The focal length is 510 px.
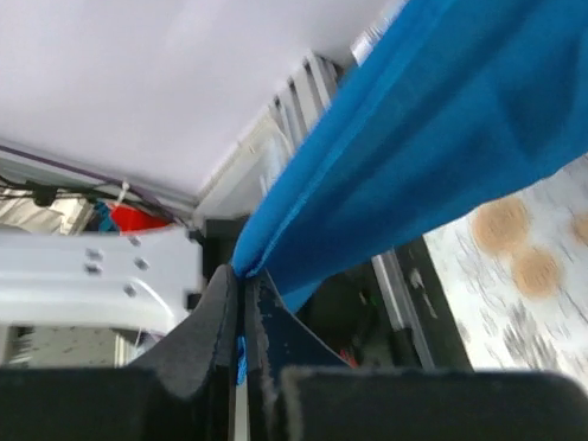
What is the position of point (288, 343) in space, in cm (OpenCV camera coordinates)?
(-0.1, 2.1, 8.8)

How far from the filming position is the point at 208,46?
0.55m

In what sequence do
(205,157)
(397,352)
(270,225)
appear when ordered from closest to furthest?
1. (270,225)
2. (397,352)
3. (205,157)

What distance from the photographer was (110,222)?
68.7cm

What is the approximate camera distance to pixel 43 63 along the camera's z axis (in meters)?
0.52

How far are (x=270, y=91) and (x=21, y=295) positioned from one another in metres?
0.40

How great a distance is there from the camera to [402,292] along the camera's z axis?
1.295ft

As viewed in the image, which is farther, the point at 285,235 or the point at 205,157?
the point at 205,157

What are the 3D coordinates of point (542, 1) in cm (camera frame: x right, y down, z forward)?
(8.1, -7.2, 17.5)

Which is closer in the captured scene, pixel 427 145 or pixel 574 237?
pixel 427 145

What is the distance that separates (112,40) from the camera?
1.700ft

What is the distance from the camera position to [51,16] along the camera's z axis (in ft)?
1.59

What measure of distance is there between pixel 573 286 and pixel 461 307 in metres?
0.07

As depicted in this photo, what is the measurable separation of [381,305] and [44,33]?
421 mm

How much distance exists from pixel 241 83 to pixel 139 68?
0.12 meters

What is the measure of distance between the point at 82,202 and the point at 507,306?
549 millimetres

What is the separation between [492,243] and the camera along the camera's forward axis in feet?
1.13

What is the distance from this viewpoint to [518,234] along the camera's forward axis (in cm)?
33.0

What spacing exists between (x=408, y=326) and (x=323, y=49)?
1.105 feet

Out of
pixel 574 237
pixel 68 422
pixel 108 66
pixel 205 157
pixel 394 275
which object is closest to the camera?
pixel 68 422

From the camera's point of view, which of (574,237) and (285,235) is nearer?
(285,235)

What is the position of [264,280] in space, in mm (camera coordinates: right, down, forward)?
(-7, 15, 127)

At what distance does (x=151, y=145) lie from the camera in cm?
64.3
